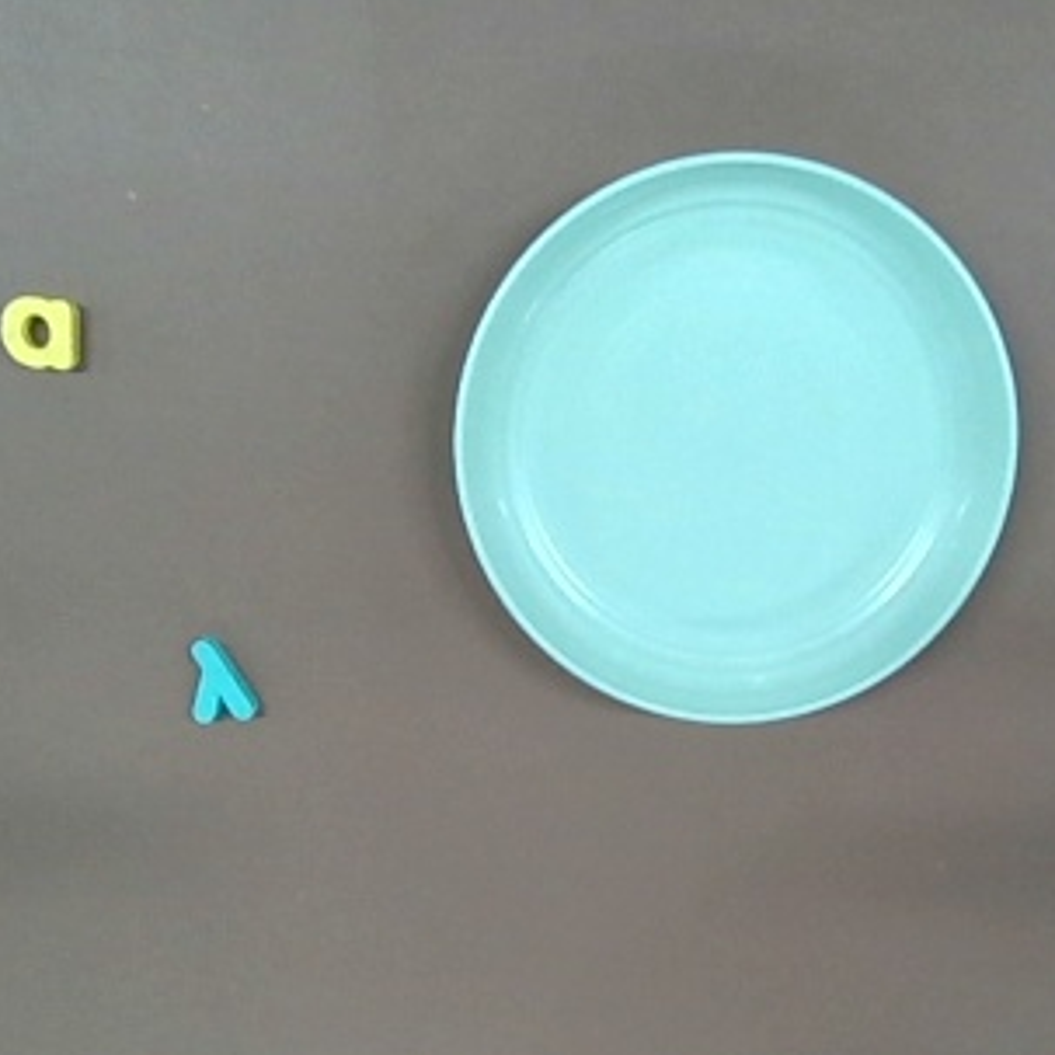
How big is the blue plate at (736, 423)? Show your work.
Physical size ≈ 19.9 cm
Edge pixels: (736, 154), (736, 722)
Size in the image = 722 - 154 = 568 px
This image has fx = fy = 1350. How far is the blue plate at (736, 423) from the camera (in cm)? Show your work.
Depth = focal length × physical size / size in the image = 1350 × 19.9 / 568 = 47.3 cm
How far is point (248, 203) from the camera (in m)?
0.471
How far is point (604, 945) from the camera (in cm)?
56.2
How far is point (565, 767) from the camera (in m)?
0.538
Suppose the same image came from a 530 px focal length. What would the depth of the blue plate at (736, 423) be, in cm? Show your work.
Depth = focal length × physical size / size in the image = 530 × 19.9 / 568 = 18.6 cm
